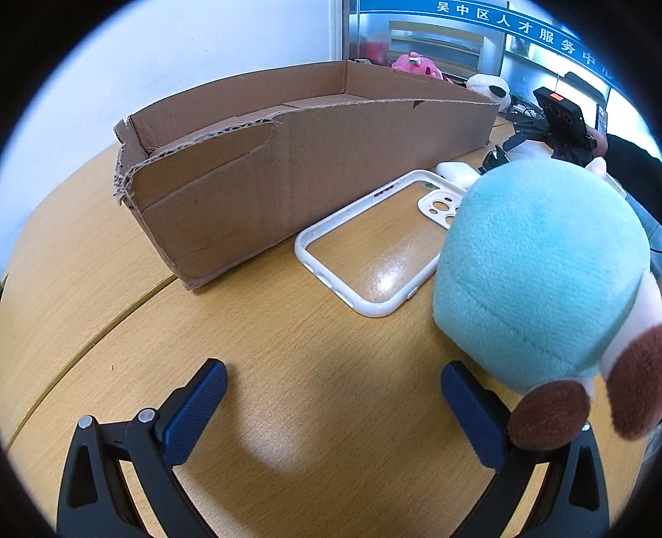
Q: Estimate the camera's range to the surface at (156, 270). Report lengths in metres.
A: approximately 0.150 metres
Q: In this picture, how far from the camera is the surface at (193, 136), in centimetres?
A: approximately 30.1 centimetres
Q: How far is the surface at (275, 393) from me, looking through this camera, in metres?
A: approximately 0.107 metres
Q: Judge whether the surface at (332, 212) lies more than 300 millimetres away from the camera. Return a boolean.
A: false
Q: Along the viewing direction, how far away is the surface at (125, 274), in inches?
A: approximately 5.8 inches
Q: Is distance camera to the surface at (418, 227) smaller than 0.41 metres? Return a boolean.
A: true
